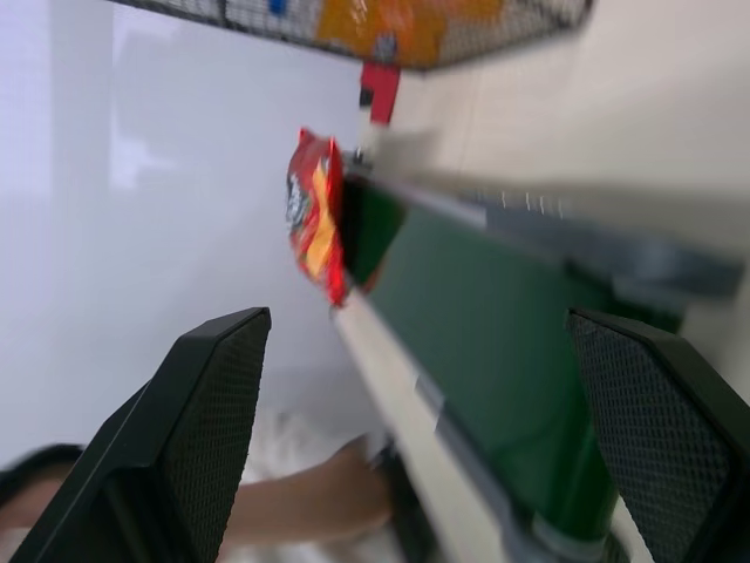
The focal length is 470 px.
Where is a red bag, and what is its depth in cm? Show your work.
Pixel: (316, 169)
Endpoints: (313, 134), (316, 283)
Apparent span = sqrt((316 - 313)**2 + (283 - 134)**2) = 149 px
Physical span ~ 14.0 cm
Distance from the camera = focal length * physical span / apparent span = 470 * 14.0 / 149 = 44.2 cm
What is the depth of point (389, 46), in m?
0.421
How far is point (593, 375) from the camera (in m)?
0.092
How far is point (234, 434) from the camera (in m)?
0.080
